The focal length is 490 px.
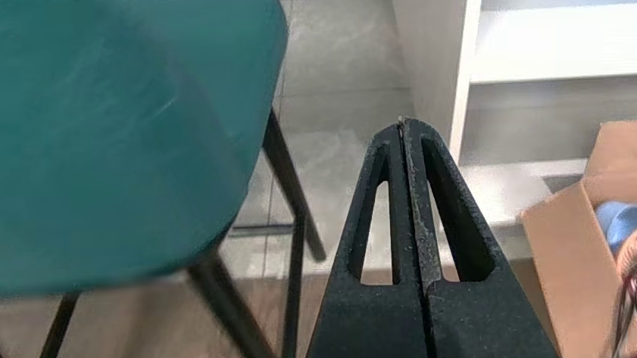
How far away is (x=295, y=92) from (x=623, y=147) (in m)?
0.93

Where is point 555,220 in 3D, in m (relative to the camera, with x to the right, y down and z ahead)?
(0.417, 0.074, 0.827)

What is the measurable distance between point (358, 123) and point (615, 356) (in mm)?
853

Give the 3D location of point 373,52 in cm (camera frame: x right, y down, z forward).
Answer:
(18.2, -41.0, 156.3)

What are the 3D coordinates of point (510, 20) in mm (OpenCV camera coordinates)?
(314, -260, 763)

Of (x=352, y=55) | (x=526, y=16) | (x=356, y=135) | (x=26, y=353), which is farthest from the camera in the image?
(x=352, y=55)

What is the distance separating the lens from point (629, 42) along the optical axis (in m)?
0.69

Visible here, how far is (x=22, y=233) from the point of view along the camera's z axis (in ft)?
1.06

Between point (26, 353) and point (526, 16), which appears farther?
point (26, 353)

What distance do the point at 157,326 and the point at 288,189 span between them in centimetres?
43.1

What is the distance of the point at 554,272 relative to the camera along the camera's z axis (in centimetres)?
78.1

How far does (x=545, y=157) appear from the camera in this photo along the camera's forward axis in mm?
1017

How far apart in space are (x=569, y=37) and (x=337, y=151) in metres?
0.67

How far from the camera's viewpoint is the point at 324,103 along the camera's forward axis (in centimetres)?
141.9

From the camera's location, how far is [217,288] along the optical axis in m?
0.52

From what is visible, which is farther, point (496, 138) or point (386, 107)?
point (386, 107)

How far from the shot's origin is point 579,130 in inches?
41.58

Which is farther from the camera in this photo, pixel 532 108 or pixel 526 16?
pixel 532 108

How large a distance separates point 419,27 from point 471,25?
1.546ft

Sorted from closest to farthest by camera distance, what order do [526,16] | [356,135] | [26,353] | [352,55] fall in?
[526,16] < [26,353] < [356,135] < [352,55]

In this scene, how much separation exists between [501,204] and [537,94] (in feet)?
1.16

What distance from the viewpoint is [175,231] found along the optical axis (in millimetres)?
374

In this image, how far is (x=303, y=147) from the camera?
130.0 cm
